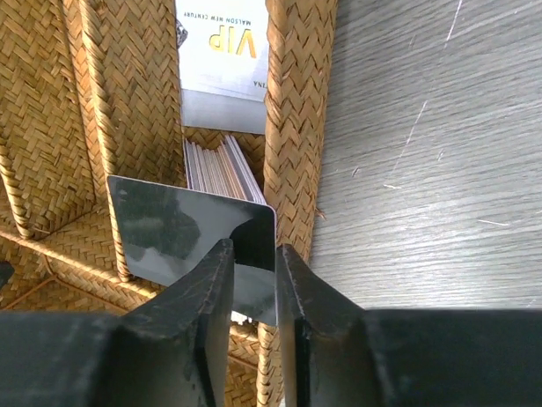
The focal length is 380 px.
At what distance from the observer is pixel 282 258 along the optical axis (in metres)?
0.120

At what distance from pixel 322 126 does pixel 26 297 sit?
302 mm

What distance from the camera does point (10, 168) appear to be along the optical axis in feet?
0.739

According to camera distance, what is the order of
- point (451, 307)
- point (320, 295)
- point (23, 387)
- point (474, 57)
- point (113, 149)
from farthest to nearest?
point (451, 307) > point (113, 149) > point (474, 57) > point (320, 295) > point (23, 387)

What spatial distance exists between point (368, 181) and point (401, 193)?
0.017 metres

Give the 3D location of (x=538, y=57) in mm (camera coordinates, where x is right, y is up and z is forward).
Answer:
(103, 56, 148)

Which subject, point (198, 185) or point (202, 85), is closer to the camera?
point (198, 185)

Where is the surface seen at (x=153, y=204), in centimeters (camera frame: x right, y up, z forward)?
(-5.1, -0.1, 16.3)

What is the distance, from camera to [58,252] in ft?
0.763

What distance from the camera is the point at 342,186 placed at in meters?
0.202

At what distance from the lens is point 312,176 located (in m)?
0.181

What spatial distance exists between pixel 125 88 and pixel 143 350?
16.5 centimetres

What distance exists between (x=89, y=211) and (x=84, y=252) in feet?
0.181

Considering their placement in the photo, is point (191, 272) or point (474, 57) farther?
point (474, 57)

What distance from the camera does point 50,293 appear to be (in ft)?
1.111

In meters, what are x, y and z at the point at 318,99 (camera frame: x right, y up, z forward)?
(0.020, 0.044, 0.163)

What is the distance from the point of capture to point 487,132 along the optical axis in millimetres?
165

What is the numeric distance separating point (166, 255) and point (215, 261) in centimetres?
6.7

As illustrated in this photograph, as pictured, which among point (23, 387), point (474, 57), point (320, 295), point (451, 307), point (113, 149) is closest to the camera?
point (23, 387)

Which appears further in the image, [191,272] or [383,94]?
[383,94]

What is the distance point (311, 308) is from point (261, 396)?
0.142 metres

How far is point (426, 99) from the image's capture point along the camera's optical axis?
0.554 ft

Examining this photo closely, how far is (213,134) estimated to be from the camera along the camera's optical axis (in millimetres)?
221
